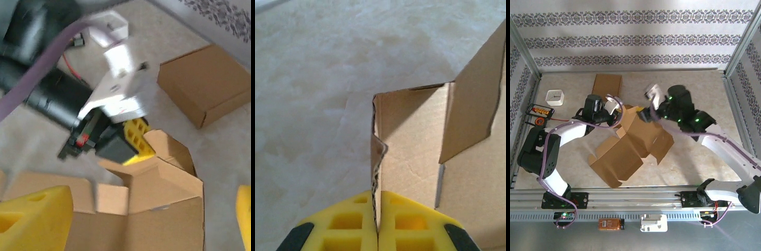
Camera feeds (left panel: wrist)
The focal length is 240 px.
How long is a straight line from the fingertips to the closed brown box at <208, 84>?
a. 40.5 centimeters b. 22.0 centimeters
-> a.
